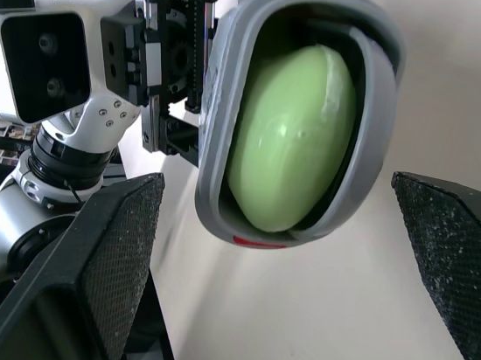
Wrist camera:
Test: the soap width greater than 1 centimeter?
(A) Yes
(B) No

A

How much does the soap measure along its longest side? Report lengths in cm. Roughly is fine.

5 centimeters.

